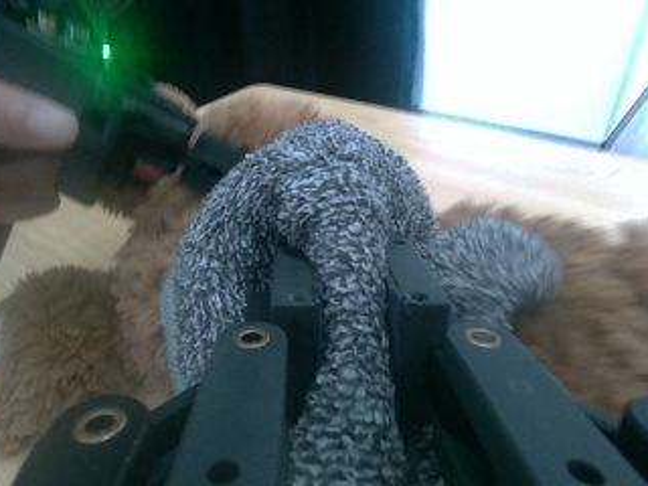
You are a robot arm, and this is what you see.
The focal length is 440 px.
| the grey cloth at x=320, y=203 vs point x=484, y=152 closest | the grey cloth at x=320, y=203 |
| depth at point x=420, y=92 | 77.3 inches |
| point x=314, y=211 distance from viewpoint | 3.5 inches |
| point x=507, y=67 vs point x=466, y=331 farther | point x=507, y=67 |
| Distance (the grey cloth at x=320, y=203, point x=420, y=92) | 80.0 inches |
